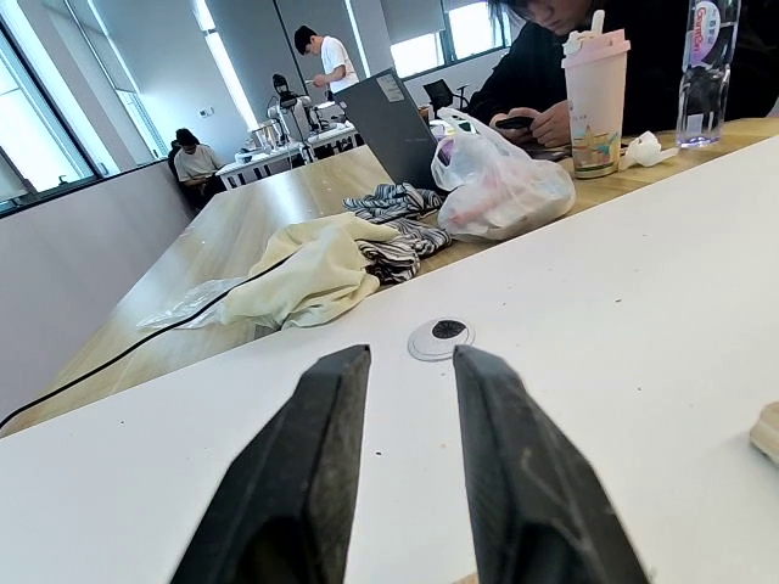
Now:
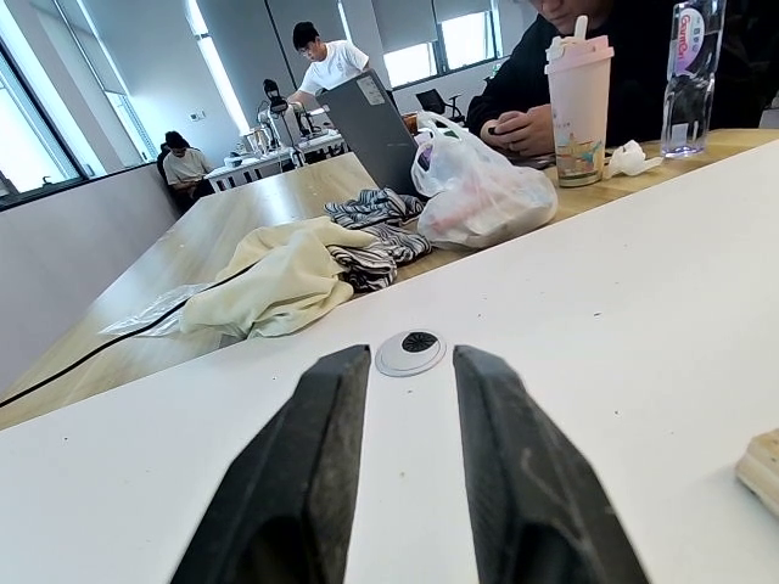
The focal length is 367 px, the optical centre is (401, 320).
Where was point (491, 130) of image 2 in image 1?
[499, 123]
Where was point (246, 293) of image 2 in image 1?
[281, 286]
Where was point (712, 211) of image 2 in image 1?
[728, 201]
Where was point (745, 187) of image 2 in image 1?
[760, 178]
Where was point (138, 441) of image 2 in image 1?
[191, 422]
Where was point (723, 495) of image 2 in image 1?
[739, 460]
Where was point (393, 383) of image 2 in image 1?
[426, 367]
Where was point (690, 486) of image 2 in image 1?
[709, 452]
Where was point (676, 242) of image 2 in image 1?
[693, 232]
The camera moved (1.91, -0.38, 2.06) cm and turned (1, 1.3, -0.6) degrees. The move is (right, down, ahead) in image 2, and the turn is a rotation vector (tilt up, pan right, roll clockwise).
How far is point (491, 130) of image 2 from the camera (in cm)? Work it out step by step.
In image 1: (499, 123)
Lens distortion: small
With the camera's turn undone = (499, 123) rotated by (-1, -1.3, 0.6) degrees = (491, 133)
Shift in y = 133 - 130 = 3 px, too small to triangulate
Depth: about 85.8 cm
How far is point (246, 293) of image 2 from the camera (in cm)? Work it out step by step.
In image 1: (281, 286)
Lens distortion: small
With the camera's turn undone = (281, 286) rotated by (-1, -1.3, 0.6) degrees = (272, 291)
Shift in x = 272 - 246 = 26 px
Pixels from centre = 272 - 401 = -129 px
Depth = (focal length * move right - pixels from centre * move ahead) / shift = (367 * 1.91 - (-129) * 2.06) / 26 = (700.97 - (-265.74)) / 26 = 966.71 / 26 = 37.2 cm
